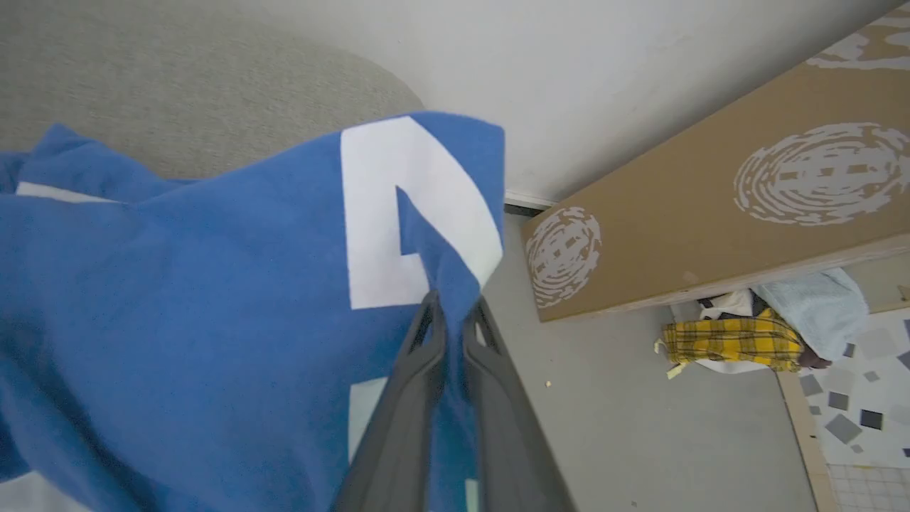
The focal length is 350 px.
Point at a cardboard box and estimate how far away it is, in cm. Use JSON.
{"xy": [766, 198], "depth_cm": 41.5}
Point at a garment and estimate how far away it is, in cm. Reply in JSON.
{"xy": [826, 311], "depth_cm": 63.8}
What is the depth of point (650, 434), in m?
0.793
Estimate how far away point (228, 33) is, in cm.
25.6
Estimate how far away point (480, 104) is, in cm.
49.9
